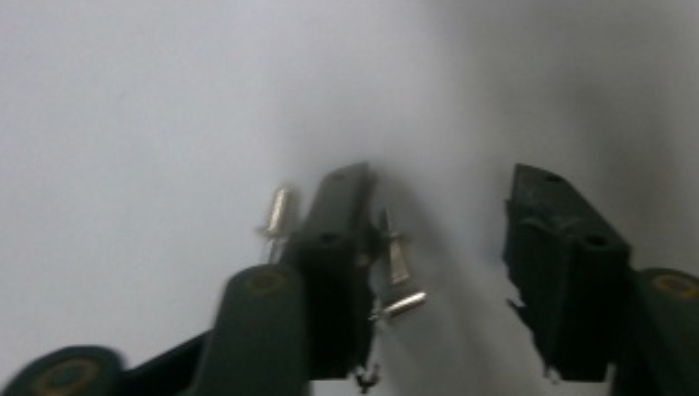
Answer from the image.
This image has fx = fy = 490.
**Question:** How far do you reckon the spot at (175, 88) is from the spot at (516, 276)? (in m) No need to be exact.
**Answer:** Roughly 0.08 meters.

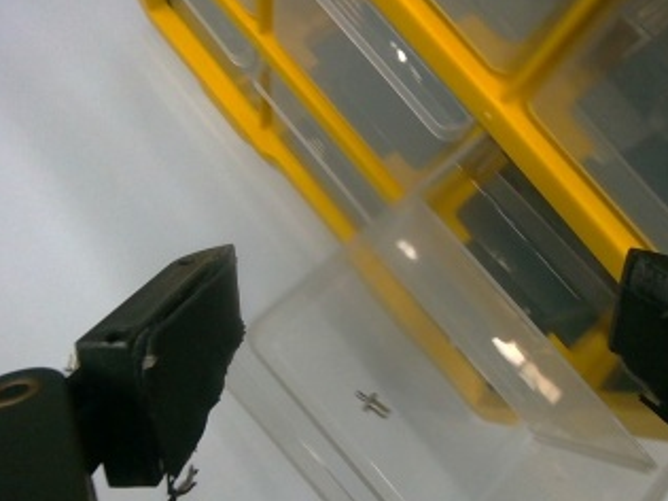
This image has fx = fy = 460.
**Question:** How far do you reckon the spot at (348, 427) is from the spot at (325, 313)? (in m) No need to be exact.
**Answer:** Roughly 0.08 meters.

